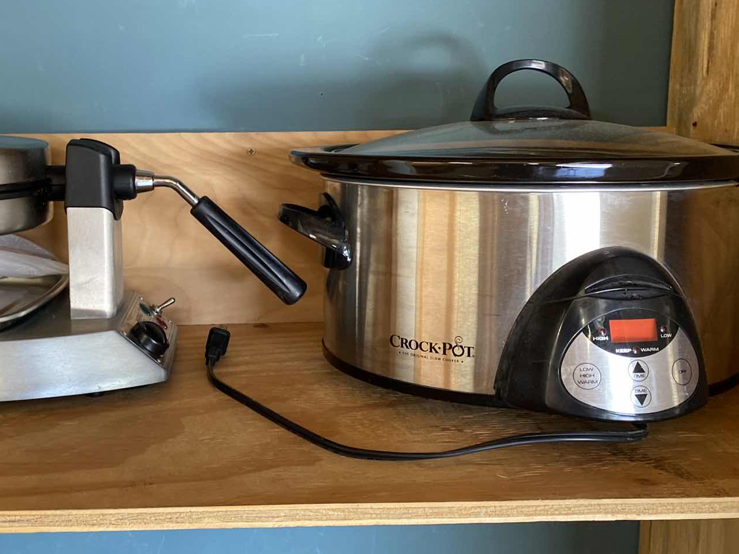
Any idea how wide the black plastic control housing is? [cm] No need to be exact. 13
